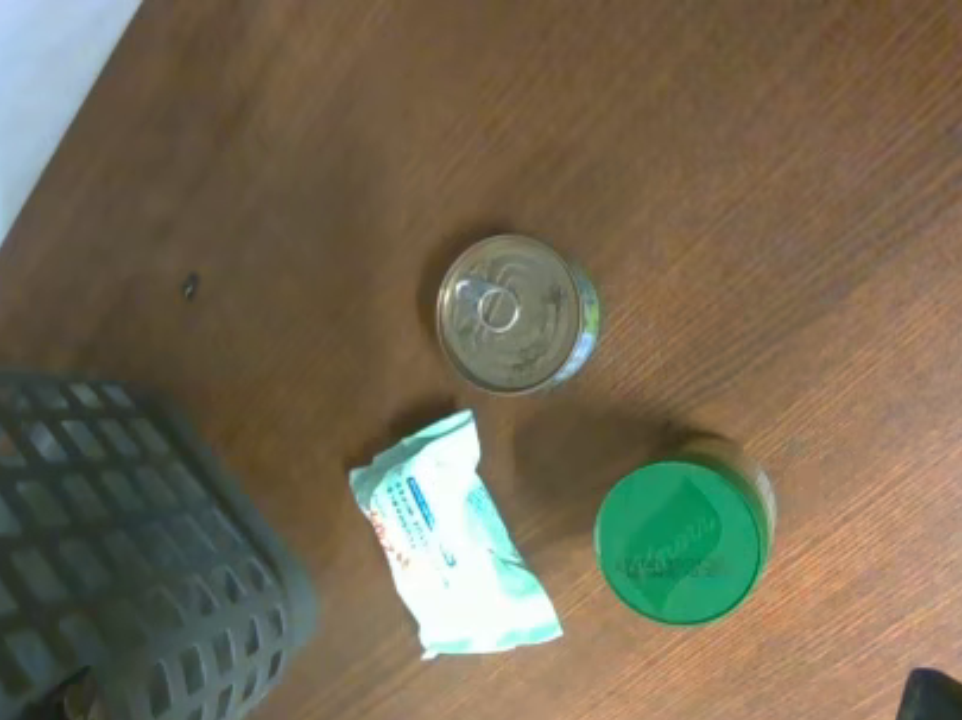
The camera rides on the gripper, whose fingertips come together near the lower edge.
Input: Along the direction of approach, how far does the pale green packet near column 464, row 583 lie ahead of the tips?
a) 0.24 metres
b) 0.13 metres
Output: a
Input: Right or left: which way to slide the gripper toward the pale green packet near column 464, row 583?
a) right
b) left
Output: b
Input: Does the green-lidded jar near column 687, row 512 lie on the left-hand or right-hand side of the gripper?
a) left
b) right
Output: b
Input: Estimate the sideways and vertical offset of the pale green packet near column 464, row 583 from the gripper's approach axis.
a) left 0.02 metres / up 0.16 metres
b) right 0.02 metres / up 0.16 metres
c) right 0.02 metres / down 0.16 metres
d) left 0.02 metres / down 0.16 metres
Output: d
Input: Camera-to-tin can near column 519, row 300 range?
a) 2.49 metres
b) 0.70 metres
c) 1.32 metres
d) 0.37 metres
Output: d
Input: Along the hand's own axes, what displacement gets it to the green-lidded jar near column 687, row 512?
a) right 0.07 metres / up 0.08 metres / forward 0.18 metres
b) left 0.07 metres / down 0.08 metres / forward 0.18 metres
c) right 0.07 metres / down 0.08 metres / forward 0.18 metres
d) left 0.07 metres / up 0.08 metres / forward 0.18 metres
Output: c
